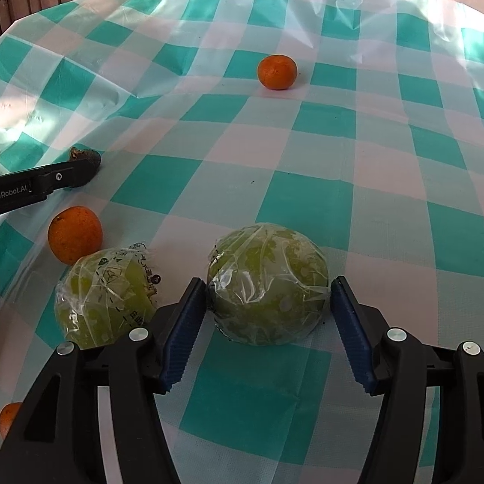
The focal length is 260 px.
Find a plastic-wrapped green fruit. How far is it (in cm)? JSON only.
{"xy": [267, 277], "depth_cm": 9.7}
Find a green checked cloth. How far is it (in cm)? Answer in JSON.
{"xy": [443, 159], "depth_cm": 19.6}
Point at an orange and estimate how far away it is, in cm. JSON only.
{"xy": [74, 232], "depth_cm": 12.2}
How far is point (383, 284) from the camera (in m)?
0.128
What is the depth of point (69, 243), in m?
0.119
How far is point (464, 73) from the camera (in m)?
0.254
